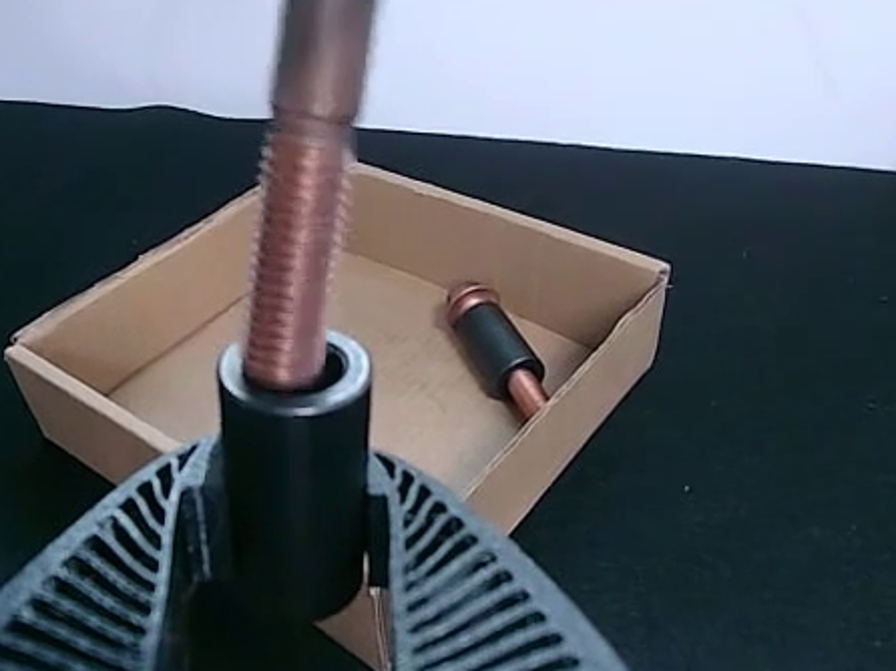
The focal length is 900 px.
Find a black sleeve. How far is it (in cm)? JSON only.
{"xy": [290, 416], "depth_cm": 10.5}
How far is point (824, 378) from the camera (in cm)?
35.0
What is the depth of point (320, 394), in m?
0.108
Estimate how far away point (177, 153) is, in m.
0.503
